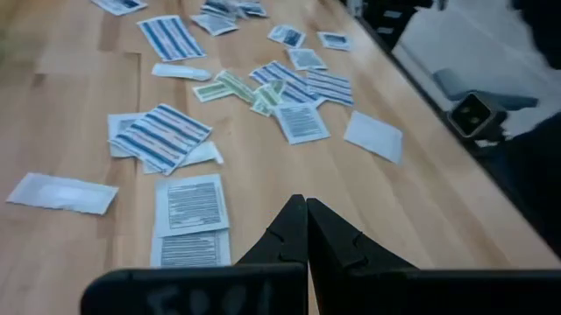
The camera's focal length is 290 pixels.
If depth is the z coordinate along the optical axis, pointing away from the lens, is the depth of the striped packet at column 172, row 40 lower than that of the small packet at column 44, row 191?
No.
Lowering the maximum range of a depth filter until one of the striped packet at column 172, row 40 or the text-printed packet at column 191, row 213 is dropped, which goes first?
The striped packet.
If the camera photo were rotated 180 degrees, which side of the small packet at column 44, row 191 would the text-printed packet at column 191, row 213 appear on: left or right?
Left.
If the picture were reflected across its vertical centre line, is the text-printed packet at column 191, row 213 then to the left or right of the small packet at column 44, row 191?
Left.
